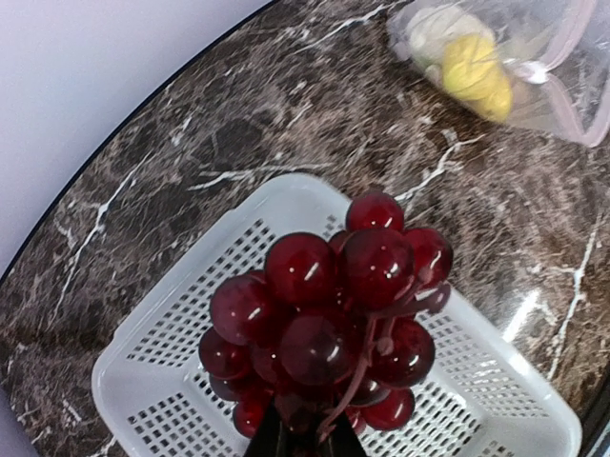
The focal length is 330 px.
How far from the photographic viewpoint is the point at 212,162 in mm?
379

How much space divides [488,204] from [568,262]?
12.7cm

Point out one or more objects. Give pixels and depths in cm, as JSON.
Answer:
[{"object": "grapes", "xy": [324, 309], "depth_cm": 8.0}]

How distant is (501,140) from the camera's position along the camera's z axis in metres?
0.342

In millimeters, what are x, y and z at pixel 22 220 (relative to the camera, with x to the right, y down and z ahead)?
(-431, -15, 387)

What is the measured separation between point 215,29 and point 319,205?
40.2 cm

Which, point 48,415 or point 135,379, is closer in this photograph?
point 135,379

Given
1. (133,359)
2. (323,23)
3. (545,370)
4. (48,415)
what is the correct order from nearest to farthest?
1. (133,359)
2. (545,370)
3. (48,415)
4. (323,23)

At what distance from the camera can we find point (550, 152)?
0.328 metres

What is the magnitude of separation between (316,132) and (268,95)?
88 millimetres

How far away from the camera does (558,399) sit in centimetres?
16.7

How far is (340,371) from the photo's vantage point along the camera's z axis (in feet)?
0.239

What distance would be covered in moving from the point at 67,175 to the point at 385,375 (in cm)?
52.2

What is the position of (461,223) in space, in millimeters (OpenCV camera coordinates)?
(177, -7, 321)

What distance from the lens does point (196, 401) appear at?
0.954ft

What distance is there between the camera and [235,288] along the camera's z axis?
0.086 m

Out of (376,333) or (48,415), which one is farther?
(48,415)

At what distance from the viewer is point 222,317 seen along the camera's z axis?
8.4cm
